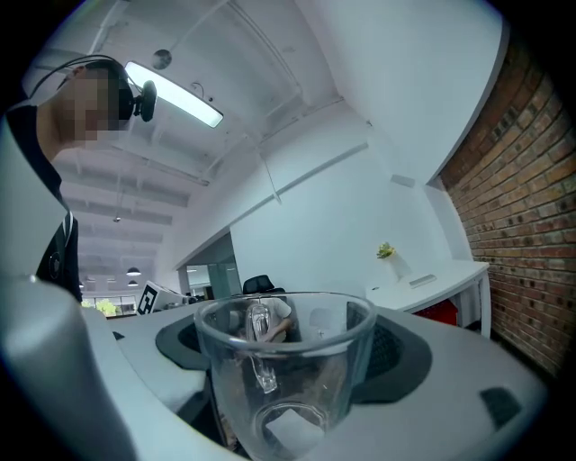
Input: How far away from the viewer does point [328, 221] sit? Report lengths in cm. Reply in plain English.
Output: From where the picture was taken, point [328, 221] is about 139.6 centimeters away.
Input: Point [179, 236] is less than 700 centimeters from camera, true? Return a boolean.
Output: true
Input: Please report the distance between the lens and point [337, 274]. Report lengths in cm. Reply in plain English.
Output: The distance between the lens and point [337, 274] is 128.3 centimeters.
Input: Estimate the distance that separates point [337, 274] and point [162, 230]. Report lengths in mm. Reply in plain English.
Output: The distance separating point [337, 274] and point [162, 230] is roughly 5891 millimeters.
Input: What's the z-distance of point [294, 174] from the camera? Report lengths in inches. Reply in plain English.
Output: In camera coordinates, point [294, 174] has a depth of 63.1 inches.
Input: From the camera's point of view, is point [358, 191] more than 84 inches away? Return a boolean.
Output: false
